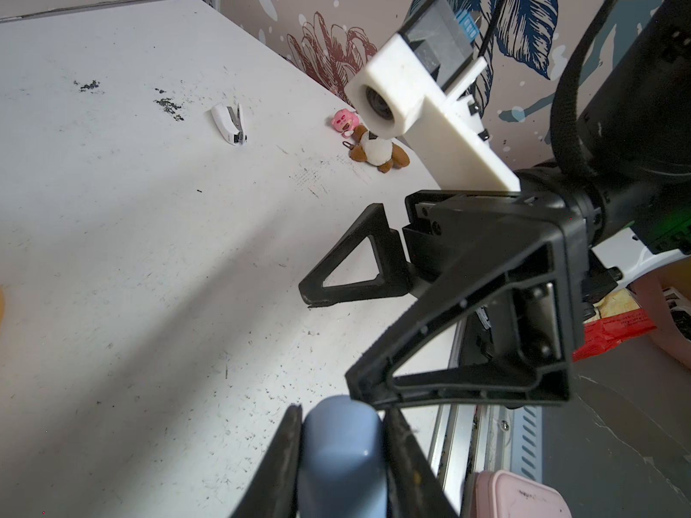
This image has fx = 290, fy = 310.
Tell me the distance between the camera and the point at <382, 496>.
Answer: around 6.5 centimetres
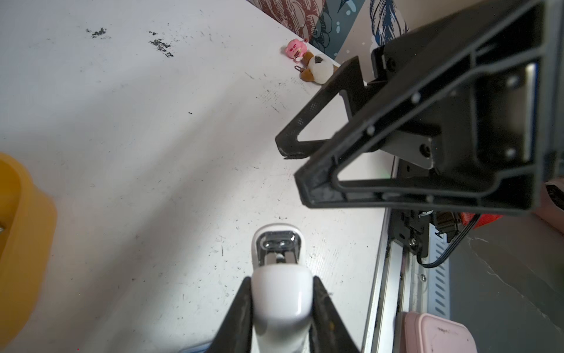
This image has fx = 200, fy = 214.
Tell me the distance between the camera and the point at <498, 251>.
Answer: around 38.7 centimetres
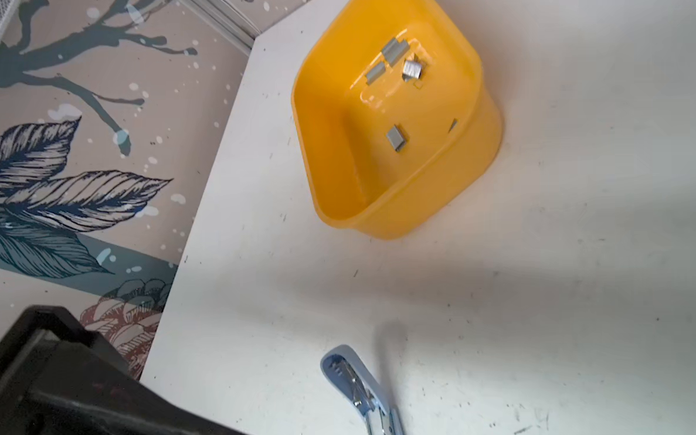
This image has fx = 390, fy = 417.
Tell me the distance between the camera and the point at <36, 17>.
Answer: around 63.2 centimetres
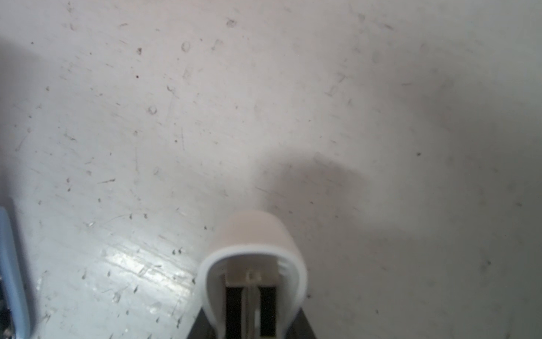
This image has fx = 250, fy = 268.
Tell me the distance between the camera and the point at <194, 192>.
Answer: around 10.3 centimetres
